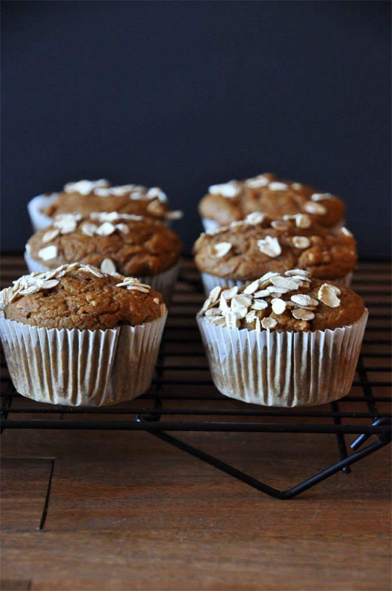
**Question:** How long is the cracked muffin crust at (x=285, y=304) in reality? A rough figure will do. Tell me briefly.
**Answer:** It's about 0.07 m long.

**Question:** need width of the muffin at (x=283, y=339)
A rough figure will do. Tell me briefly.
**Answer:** Around 0.07 m, I'd say.

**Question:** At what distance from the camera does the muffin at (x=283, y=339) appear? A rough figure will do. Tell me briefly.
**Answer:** About 0.43 m from the camera.

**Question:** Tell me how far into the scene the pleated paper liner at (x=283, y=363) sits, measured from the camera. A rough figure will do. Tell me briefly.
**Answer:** It's roughly 0.44 m from the lens.

